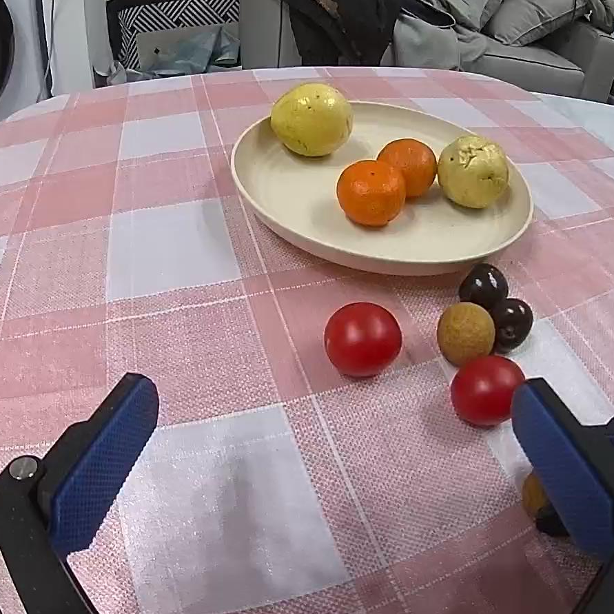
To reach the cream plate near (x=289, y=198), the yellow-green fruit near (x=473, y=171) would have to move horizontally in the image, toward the left.
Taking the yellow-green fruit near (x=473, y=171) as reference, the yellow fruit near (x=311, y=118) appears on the left side in the photo.
